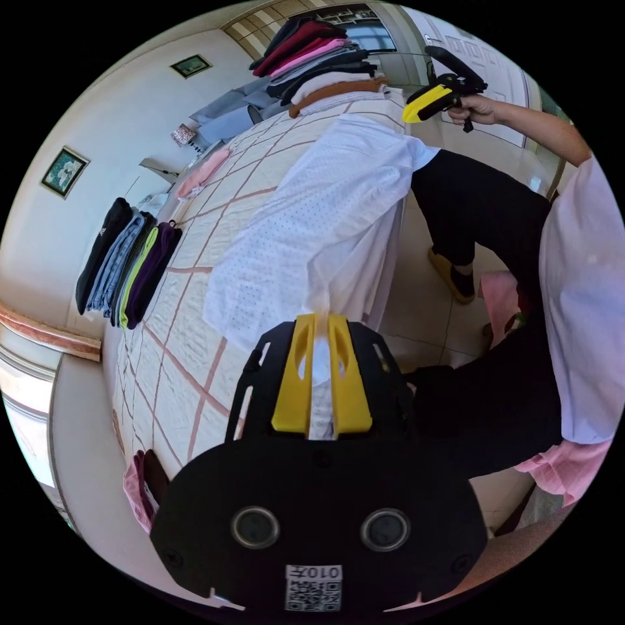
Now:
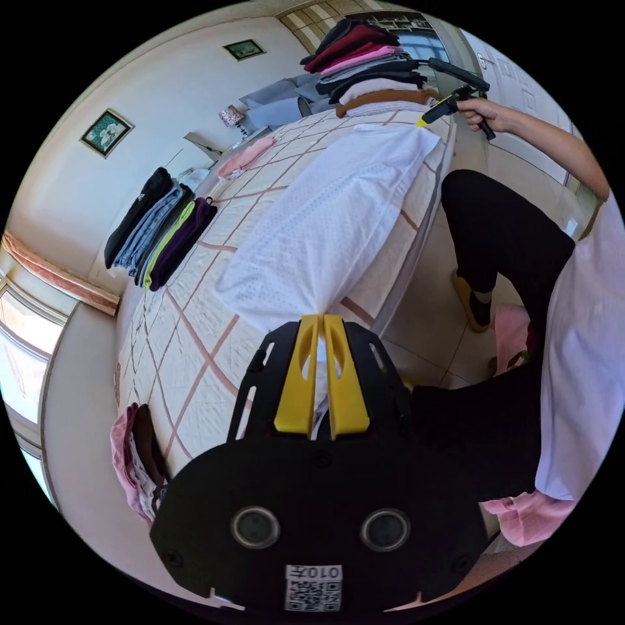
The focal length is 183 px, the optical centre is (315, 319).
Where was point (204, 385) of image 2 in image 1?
[205, 422]
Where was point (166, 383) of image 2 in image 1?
[166, 425]
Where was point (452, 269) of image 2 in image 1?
[428, 247]
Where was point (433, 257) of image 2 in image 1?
[406, 240]
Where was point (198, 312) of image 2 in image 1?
[181, 344]
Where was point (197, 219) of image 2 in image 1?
[163, 245]
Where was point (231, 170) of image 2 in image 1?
[190, 189]
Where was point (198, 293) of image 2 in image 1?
[178, 323]
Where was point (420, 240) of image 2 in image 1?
[398, 225]
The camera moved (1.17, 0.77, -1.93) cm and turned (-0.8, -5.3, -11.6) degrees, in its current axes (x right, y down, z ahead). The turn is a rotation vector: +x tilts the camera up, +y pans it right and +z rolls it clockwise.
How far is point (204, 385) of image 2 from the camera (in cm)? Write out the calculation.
Match in image 1: (205, 422)
Lens distortion: too large to triangulate
Estimated depth ≈ 25.5 cm
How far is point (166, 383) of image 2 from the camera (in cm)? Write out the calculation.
Match in image 1: (166, 425)
Lens distortion: too large to triangulate
Estimated depth ≈ 31.7 cm
